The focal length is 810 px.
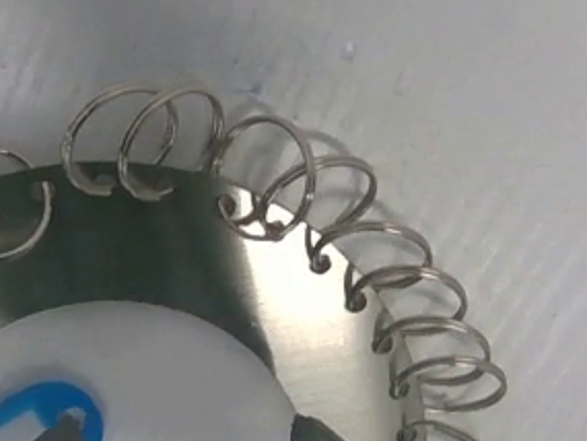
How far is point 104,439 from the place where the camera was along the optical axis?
0.161m

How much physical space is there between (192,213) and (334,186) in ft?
0.092

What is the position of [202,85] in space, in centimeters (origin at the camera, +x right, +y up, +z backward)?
(-1.7, 2.4, -15.0)

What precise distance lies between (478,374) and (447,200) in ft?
0.129

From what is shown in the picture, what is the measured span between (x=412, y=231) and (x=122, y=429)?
0.072 m

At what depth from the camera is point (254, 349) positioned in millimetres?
164

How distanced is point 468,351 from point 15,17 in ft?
0.366

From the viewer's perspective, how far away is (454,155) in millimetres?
164

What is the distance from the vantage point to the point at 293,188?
0.159m

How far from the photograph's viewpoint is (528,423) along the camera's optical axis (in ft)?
0.598

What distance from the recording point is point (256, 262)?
0.160 metres

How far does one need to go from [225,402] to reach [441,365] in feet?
0.154

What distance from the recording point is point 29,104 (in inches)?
5.67

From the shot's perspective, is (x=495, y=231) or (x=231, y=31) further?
(x=495, y=231)

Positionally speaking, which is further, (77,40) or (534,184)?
(534,184)

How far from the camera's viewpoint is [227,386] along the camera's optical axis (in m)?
0.164

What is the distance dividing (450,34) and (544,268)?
0.172 ft

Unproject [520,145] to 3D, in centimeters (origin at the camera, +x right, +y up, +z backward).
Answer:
(4.4, 1.4, -16.7)

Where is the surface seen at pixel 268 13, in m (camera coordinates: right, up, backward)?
(-0.005, 0.036, -0.151)

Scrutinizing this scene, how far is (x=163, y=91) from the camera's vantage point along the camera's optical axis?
0.149 meters

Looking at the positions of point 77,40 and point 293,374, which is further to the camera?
point 293,374
